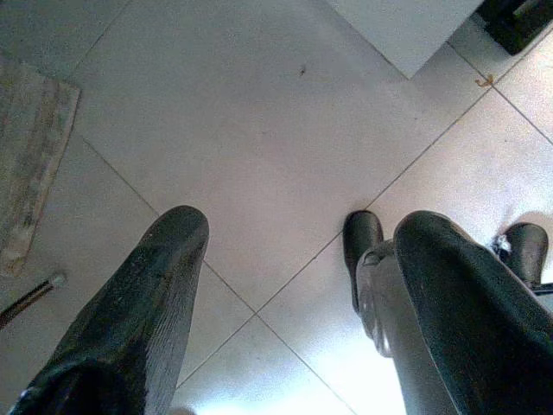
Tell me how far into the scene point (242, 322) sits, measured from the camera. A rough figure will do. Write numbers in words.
six hundred sixty-seven millimetres
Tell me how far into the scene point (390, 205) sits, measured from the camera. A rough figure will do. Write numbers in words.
six hundred seventeen millimetres
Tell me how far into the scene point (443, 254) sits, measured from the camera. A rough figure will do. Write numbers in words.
seventy-nine millimetres
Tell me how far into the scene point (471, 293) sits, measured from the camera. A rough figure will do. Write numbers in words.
sixty-eight millimetres
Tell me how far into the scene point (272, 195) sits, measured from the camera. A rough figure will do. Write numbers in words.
six hundred thirty-nine millimetres
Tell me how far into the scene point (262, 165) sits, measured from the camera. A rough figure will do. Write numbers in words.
six hundred thirty-seven millimetres
